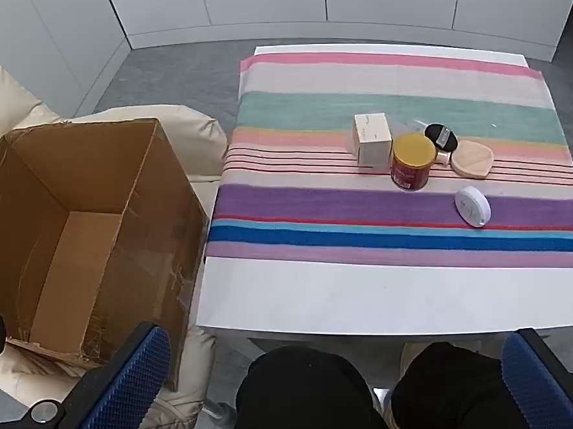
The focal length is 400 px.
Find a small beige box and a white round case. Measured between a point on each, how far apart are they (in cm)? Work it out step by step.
Small beige box: at (372, 138), depth ≈ 50.0 cm
White round case: at (472, 208), depth ≈ 49.1 cm
Gap in the image plane ≈ 15.7 cm
Depth gap = 50.0 - 49.1 = 0.9 cm
Straight-line distance = √(gap in the image plane² + depth gap²) = √(15.7² + 0.9²) = 15.7 cm
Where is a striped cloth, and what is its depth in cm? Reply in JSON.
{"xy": [397, 220], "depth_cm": 52.8}
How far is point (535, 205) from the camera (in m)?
0.53
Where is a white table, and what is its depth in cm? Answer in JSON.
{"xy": [397, 298], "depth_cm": 47.7}
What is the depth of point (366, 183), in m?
0.56
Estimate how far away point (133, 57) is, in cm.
147.5
